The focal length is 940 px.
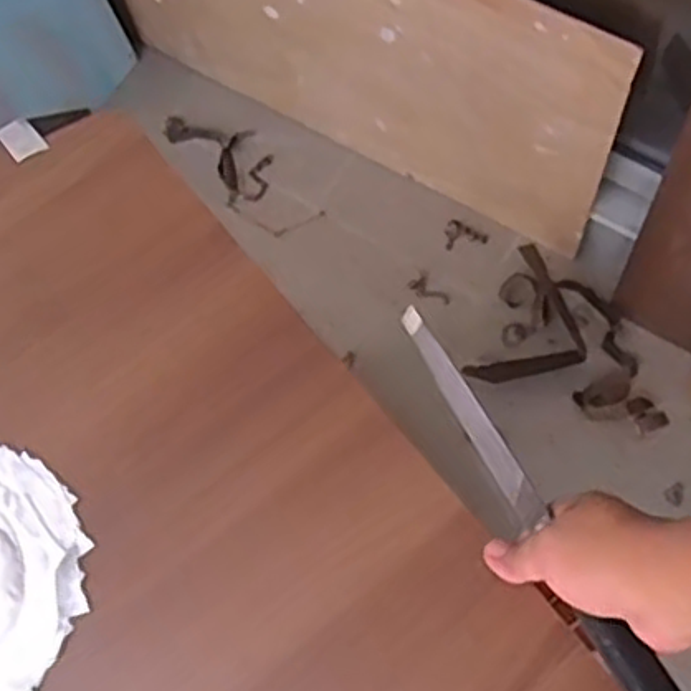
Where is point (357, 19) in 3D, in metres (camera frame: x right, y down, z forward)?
(0.015, -0.415, 1.180)

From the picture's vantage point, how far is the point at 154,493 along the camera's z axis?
60.8 centimetres

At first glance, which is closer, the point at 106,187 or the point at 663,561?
the point at 663,561

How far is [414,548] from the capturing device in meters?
0.579

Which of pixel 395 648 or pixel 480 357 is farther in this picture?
pixel 480 357

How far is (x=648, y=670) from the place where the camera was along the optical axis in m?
0.468

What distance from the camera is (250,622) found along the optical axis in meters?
0.585

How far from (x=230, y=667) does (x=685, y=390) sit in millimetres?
842

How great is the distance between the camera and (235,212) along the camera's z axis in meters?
1.408

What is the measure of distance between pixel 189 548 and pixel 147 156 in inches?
11.12

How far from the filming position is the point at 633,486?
1209 millimetres

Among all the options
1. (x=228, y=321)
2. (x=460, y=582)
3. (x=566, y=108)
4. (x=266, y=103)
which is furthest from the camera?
(x=266, y=103)

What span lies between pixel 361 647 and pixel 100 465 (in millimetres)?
199

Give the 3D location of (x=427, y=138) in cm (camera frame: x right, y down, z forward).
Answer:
(11.3, -28.8, 128.9)

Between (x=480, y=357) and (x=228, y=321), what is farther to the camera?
(x=480, y=357)

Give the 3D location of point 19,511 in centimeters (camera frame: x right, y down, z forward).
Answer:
(-20.0, 10.2, 60.3)

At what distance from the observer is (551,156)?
115.4cm

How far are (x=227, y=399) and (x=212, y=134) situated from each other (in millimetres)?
935

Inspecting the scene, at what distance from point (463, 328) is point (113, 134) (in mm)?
712

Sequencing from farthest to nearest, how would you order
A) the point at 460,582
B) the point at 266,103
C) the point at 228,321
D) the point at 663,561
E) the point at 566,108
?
the point at 266,103
the point at 566,108
the point at 228,321
the point at 460,582
the point at 663,561

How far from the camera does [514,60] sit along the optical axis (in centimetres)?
105.7

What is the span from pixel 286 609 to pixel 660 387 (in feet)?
2.630

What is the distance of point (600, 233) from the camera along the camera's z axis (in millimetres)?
1308
